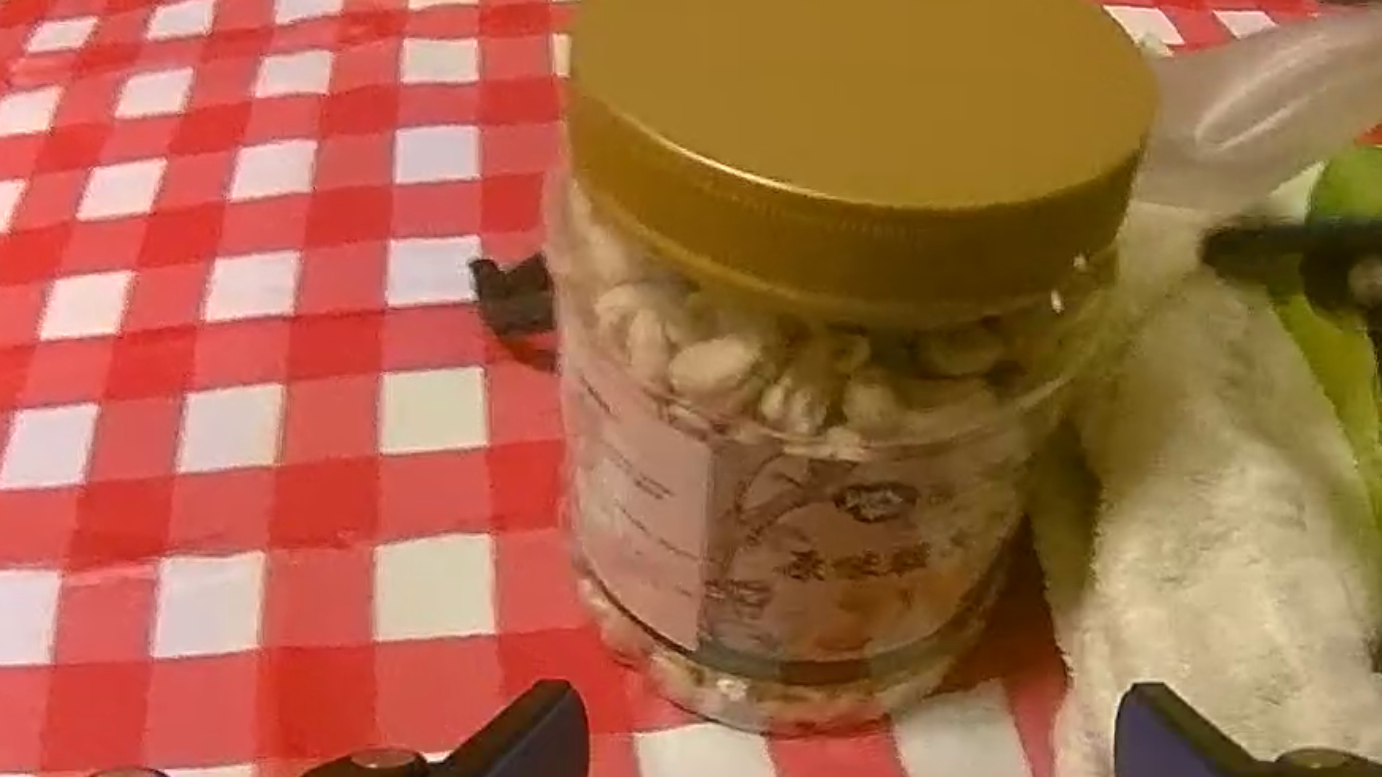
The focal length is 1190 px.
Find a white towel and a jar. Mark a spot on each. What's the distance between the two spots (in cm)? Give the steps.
White towel: at (1207, 546), depth ~ 22.3 cm
Jar: at (855, 146), depth ~ 15.7 cm
Gap across the image ~ 9.2 cm
Depth gap = 22.3 - 15.7 = 6.6 cm
Straight-line distance = sqrt(gap across the image**2 + depth gap**2) = sqrt(9.2**2 + 6.6**2) = 11.3 cm
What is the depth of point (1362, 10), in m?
0.21
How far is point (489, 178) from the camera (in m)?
0.35
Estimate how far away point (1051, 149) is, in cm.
16.3
